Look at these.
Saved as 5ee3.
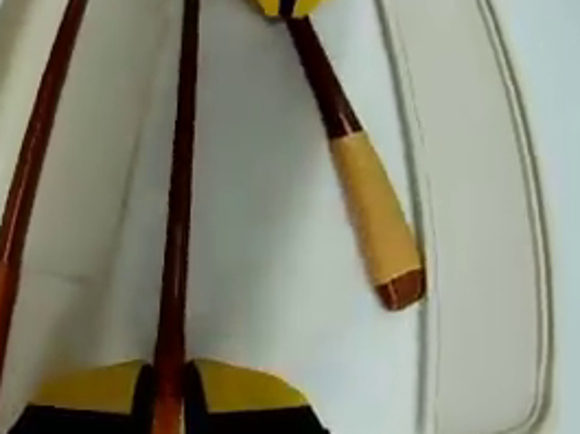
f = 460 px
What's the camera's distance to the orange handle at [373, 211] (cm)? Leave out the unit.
13.9

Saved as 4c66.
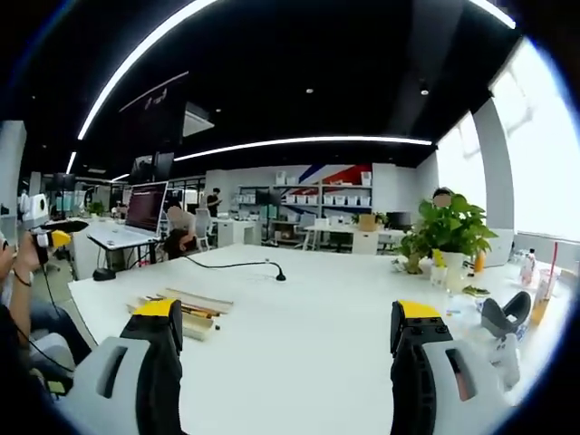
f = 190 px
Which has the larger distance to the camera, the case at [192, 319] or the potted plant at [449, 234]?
potted plant

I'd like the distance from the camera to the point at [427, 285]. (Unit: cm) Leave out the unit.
53.2

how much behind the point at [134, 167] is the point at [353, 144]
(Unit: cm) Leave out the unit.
290.3

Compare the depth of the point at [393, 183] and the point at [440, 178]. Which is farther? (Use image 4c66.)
point at [393, 183]

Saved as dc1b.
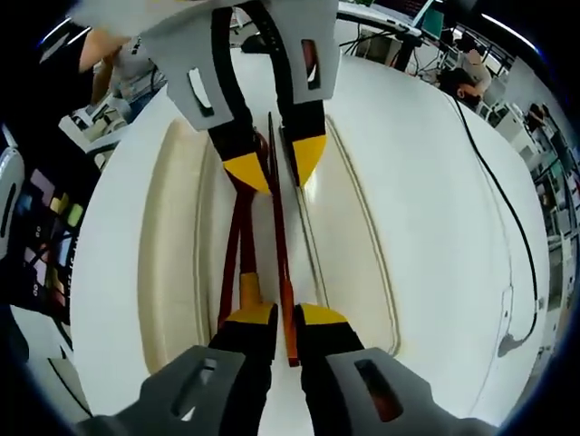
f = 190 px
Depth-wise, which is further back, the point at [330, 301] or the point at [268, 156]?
point at [268, 156]

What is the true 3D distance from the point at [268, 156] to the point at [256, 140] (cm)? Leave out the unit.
5.9

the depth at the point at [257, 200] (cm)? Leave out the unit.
14.8

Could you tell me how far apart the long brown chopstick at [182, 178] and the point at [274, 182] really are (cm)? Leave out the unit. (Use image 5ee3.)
2.8

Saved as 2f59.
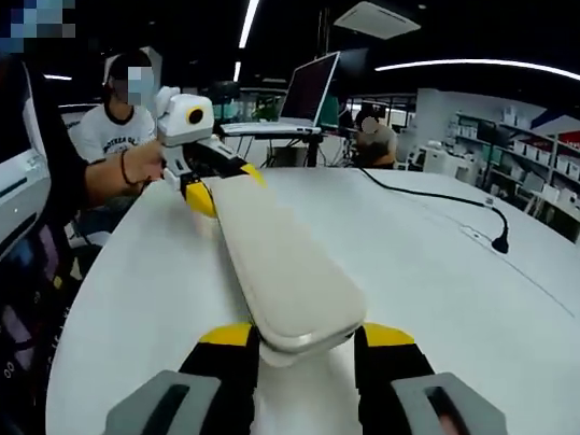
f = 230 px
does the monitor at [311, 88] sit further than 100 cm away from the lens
Nope.

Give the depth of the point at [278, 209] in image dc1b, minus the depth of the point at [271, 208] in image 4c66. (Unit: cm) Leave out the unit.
-396.1

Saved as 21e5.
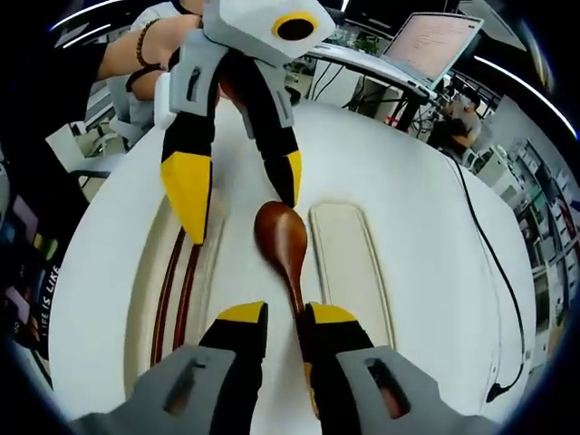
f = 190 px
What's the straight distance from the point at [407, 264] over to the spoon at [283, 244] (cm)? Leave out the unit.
12.4

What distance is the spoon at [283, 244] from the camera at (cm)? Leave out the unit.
13.4

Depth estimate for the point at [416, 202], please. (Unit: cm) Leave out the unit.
20.7

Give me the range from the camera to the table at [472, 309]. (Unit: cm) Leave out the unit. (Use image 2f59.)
16.2

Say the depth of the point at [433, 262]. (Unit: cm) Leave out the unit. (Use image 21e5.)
16.1

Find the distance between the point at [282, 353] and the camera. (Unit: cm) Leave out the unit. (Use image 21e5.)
10.4

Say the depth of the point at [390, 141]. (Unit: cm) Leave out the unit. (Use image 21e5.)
28.7

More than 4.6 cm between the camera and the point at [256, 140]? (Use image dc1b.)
Yep.

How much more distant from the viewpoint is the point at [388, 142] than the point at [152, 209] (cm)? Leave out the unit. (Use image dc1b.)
3.7

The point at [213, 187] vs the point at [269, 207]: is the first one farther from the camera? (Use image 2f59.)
Yep.

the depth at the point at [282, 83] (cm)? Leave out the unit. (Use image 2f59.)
479.1

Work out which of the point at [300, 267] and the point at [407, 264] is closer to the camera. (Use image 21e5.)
point at [300, 267]

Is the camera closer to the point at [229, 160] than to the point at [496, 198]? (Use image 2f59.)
Yep.

